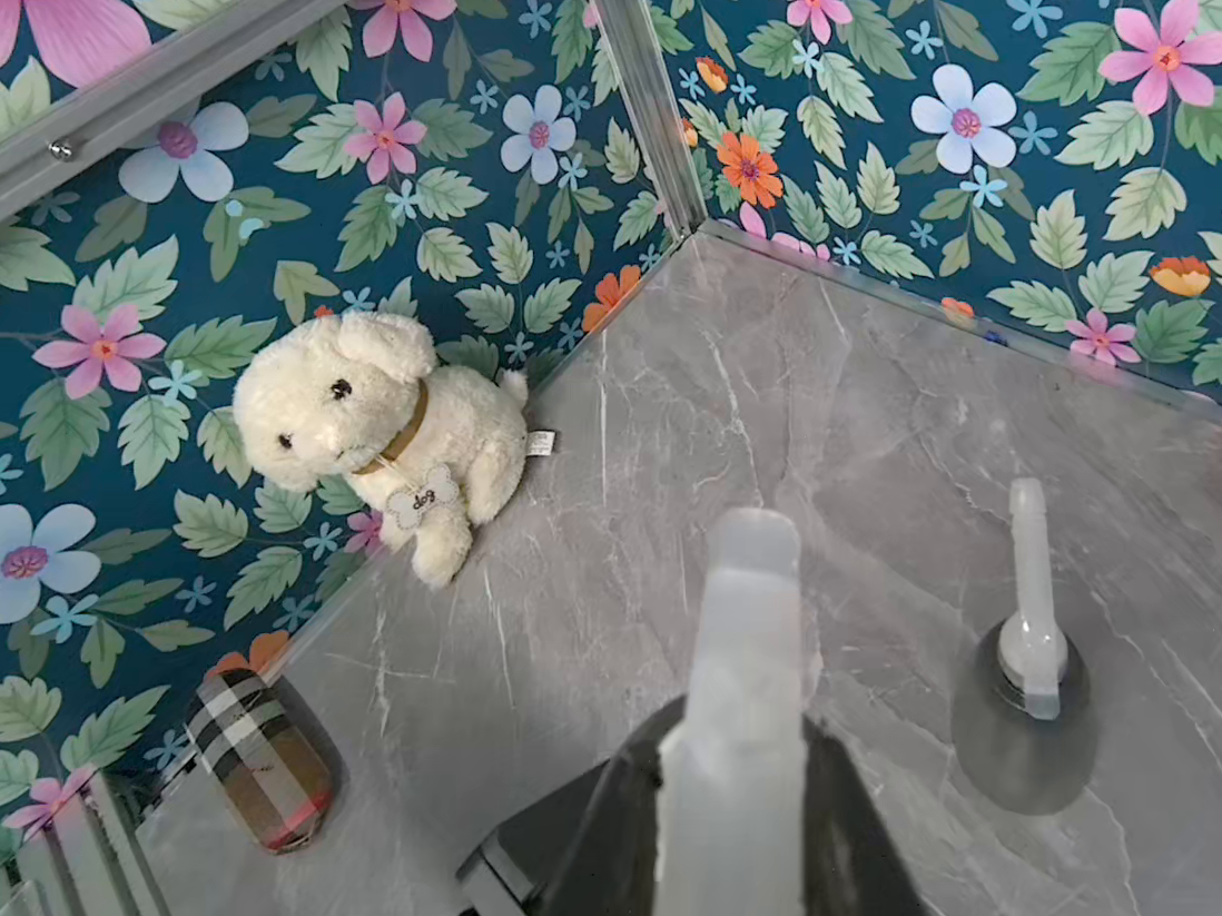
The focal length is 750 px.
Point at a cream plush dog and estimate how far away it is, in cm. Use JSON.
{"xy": [350, 404], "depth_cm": 55.8}
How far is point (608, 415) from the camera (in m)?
0.728
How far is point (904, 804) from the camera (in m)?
0.468
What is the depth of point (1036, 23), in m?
0.497
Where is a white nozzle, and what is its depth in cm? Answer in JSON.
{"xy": [1032, 644], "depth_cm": 33.7}
